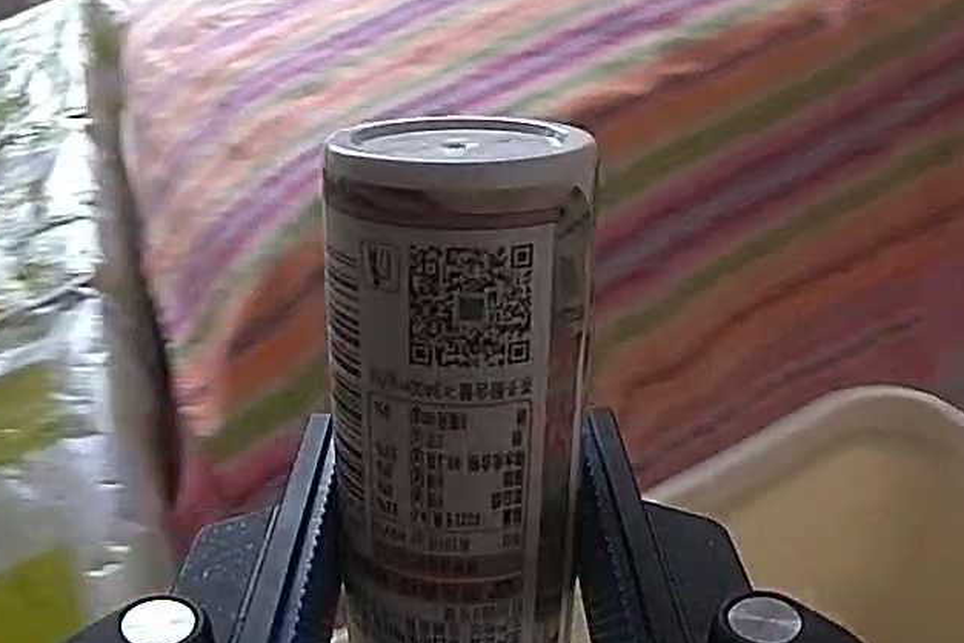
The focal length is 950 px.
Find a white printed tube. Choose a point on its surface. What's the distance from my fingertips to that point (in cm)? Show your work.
Where the fingertips would meet: at (462, 475), depth ≈ 12.9 cm
White printed tube: at (460, 225), depth ≈ 8.8 cm
Ahead = object depth − fingertip depth = 8.8 − 12.9 = -4.1 cm
Right of the fingertips ≈ -0.1 cm
Down from the fingertips ≈ -3.6 cm
Total distance = √(ahead² + right² + down²) = √((-4.1)² + (-0.1)² + (-3.6)²) = 5.5 cm
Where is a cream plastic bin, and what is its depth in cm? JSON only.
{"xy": [921, 529], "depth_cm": 22.3}
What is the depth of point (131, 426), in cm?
33.1
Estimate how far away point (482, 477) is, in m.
0.094
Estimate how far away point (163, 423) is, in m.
0.379
